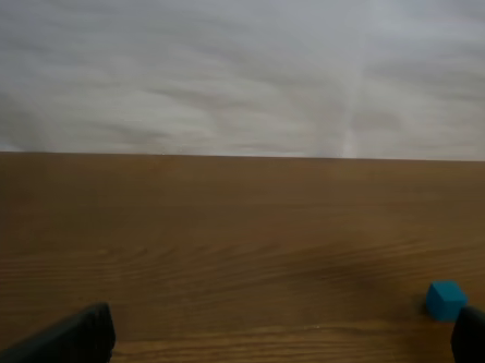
The left/right displacement of the blue cube at (445, 300) relative to the tool tip is 14 cm right.
Counting only the direction the gripper points, the blue cube at (445, 300) is ahead of the jaw tips by 19 cm.
